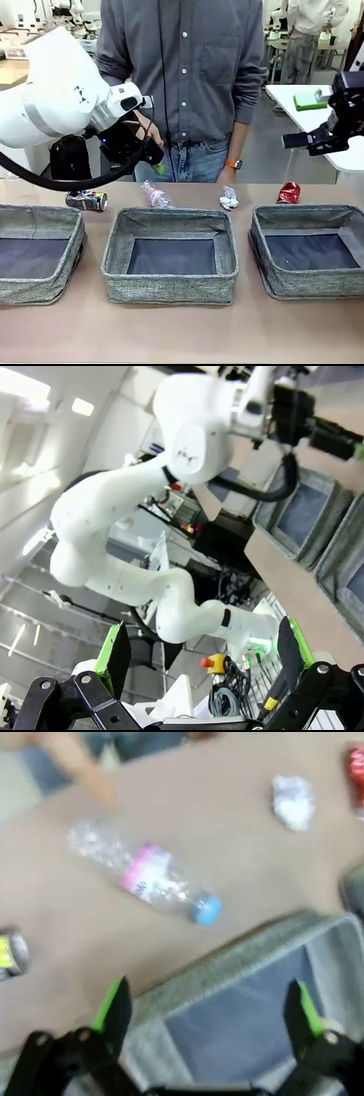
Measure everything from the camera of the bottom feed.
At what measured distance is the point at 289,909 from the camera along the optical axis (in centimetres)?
39.3

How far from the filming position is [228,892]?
362mm

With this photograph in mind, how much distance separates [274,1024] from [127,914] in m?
0.268

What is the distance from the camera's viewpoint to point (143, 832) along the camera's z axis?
33.1 cm

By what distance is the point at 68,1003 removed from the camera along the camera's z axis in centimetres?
29.3

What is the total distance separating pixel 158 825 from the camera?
0.338 metres

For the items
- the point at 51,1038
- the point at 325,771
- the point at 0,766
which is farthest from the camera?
the point at 325,771

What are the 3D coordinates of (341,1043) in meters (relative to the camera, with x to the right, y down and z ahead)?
(0.064, 0.052, 0.090)

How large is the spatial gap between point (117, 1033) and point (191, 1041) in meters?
0.250

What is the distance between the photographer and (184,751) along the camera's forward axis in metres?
0.356

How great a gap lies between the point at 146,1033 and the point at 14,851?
0.270m

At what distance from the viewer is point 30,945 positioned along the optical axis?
283mm

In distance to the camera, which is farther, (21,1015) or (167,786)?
(167,786)

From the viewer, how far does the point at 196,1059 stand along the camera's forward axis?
334 millimetres

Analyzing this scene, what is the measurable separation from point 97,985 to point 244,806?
318 millimetres

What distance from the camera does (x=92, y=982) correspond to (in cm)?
30.4

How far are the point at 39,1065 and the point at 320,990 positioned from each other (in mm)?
416

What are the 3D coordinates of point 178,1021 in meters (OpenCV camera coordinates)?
(-0.005, 0.136, 0.330)

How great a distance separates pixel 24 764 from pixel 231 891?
13.14 inches

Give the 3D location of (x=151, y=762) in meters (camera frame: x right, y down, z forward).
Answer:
(-0.043, -0.210, 0.340)

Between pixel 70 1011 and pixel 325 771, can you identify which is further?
pixel 325 771

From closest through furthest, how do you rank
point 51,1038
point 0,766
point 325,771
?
1. point 51,1038
2. point 0,766
3. point 325,771

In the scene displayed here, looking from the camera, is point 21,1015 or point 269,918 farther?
point 269,918
